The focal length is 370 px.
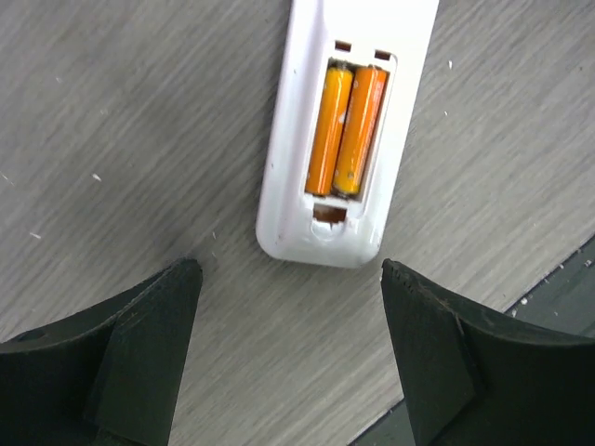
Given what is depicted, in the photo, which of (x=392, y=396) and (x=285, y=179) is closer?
(x=285, y=179)

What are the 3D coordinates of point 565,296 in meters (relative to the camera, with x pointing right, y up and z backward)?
(0.131, -0.035, -0.177)

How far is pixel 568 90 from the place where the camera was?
15.1 cm

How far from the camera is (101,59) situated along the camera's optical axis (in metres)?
0.129

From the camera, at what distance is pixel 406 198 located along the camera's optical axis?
15.5cm

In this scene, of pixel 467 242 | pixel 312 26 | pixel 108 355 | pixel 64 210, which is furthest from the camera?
pixel 467 242

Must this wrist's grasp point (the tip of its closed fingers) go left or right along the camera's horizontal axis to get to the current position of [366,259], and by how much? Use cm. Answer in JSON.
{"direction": "right", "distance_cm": 3.0}

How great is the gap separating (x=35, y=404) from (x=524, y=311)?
19.4 centimetres

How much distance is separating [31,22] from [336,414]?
206 millimetres

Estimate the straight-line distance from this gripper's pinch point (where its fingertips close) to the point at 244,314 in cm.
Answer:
3.2

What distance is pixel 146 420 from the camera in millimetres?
96

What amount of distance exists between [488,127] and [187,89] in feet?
0.400

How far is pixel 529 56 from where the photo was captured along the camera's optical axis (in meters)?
0.145

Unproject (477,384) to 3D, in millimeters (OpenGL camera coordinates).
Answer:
(36, -32, -72)

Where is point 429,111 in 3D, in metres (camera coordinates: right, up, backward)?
(0.053, 0.046, -0.147)

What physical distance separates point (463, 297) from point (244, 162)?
3.61 inches

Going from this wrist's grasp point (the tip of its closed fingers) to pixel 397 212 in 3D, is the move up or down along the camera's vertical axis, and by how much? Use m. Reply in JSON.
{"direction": "up", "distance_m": 0.024}

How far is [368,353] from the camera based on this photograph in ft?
0.568

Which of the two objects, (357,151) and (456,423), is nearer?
(456,423)

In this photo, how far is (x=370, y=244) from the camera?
14.2 cm

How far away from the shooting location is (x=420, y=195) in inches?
6.12

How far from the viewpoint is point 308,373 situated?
17.2 cm

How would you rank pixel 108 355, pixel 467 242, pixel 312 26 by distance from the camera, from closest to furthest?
pixel 108 355 < pixel 312 26 < pixel 467 242

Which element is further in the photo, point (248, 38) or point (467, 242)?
point (467, 242)

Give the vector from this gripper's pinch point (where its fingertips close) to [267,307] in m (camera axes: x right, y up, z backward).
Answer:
(-0.010, -0.018, -0.012)

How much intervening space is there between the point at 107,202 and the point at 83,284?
0.037 metres

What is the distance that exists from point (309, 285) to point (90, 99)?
0.368 ft
